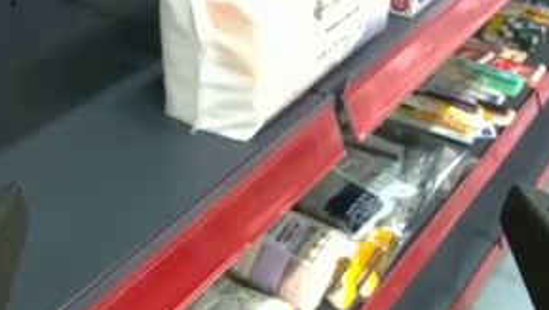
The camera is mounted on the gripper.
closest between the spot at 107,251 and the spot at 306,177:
The spot at 107,251.
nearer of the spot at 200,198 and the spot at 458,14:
The spot at 200,198.
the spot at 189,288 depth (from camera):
358 millimetres.
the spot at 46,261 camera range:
327 millimetres.
